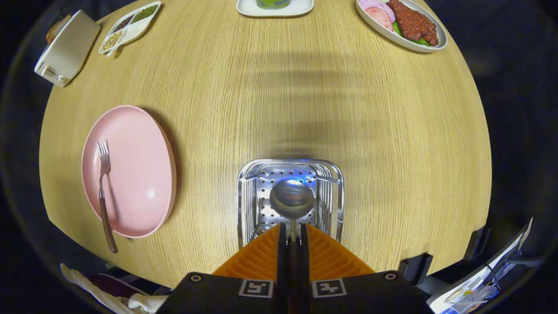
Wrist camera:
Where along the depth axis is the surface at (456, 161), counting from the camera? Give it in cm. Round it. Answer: It's roughly 22 cm from the lens.
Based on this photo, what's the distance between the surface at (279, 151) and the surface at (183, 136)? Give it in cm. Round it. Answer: The distance is about 13 cm.
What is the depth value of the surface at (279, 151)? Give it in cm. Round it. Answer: Around 23 cm.
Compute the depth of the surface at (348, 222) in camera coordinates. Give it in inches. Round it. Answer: Its depth is about 9 in.
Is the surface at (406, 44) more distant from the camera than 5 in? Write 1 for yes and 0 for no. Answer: 1
